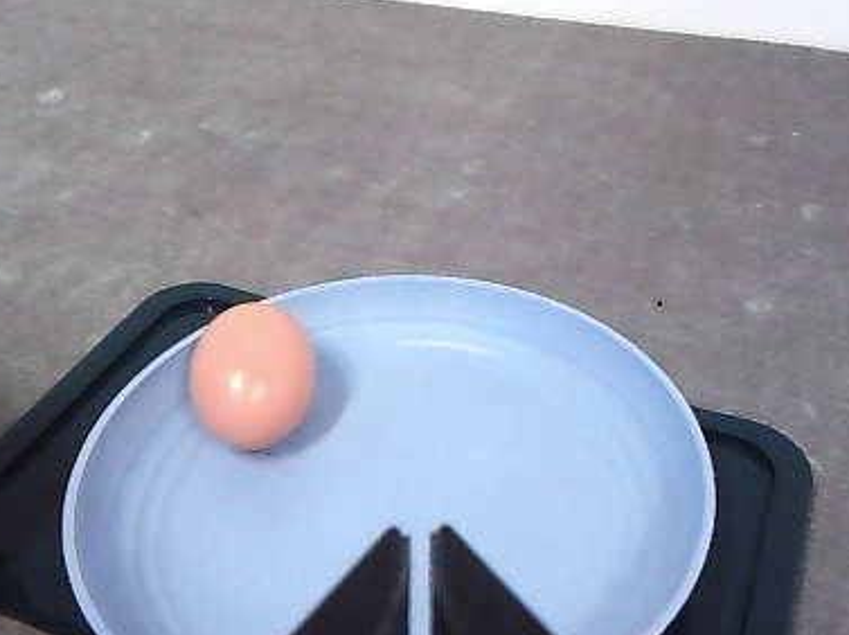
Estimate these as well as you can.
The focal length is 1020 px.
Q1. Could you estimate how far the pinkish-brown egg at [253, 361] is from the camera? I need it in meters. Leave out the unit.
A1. 0.34

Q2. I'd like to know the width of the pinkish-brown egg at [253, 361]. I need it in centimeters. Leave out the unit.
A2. 4

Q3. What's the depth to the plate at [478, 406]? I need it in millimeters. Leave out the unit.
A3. 368

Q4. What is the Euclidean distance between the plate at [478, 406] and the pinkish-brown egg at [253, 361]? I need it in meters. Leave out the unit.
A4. 0.08

